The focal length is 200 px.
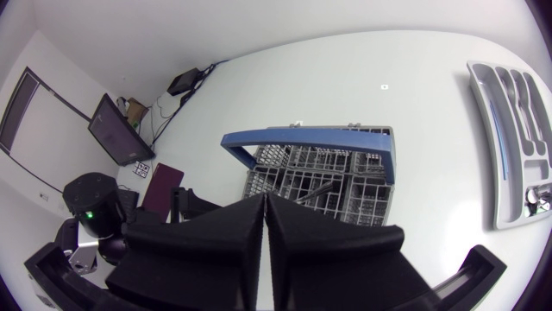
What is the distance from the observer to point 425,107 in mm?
317

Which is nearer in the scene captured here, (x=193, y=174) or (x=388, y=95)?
(x=388, y=95)

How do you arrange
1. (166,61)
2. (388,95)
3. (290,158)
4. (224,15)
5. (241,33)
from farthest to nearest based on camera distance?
(166,61), (241,33), (224,15), (388,95), (290,158)

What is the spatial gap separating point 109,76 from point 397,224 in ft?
7.502

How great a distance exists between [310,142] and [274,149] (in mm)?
149

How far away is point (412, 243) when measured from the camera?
0.759ft

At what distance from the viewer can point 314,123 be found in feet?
1.493

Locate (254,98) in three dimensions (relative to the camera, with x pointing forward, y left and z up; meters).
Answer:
(0.622, 0.043, 0.154)

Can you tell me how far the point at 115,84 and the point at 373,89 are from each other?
222.3 cm

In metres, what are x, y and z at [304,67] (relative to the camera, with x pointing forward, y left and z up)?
(0.570, -0.114, 0.241)

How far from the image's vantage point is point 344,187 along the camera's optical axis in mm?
240

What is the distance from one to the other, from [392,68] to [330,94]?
0.610ft

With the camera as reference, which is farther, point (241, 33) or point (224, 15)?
point (241, 33)

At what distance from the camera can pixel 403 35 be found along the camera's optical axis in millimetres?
425

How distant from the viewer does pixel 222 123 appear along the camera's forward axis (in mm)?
649

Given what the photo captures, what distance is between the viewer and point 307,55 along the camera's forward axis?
1.951ft

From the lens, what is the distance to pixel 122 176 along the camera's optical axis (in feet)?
3.313

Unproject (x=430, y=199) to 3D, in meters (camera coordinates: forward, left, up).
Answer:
(0.246, -0.284, -0.094)

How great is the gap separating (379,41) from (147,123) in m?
1.349

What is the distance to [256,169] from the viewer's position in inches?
12.58

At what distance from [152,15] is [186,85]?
43.3 centimetres

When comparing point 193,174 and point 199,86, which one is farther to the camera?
point 199,86

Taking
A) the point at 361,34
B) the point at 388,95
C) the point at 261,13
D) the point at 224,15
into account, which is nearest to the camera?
the point at 388,95
